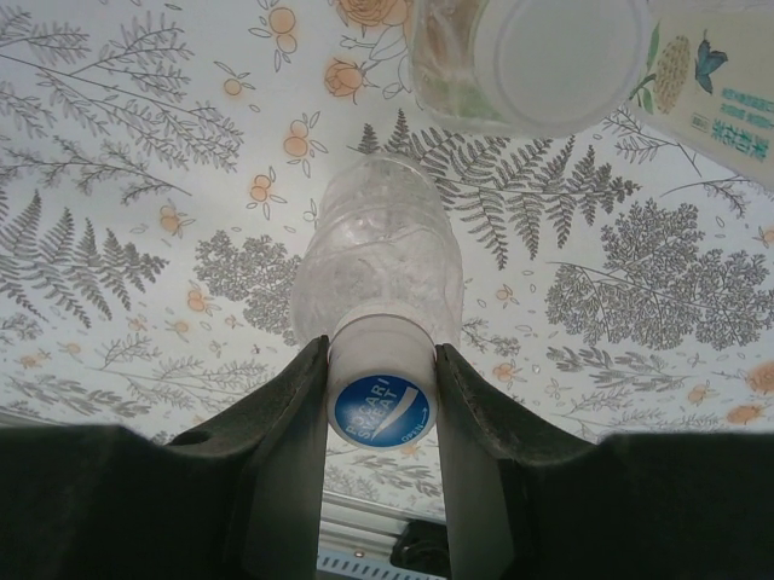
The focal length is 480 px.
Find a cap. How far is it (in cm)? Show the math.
Position in the image: (558, 63)
Opposite edges: (474, 68), (640, 68)
Size in pixels = 640 - 474 = 166 px
Physical size ≈ 3.2 cm
Distance from the camera = focal length · physical size / size in pixels = 480 · 3.2 / 166 = 9.3 cm
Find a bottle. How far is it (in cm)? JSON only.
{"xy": [377, 286], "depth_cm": 15.6}
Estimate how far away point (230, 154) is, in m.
0.27
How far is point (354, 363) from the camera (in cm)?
11.8
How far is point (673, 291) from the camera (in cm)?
30.2
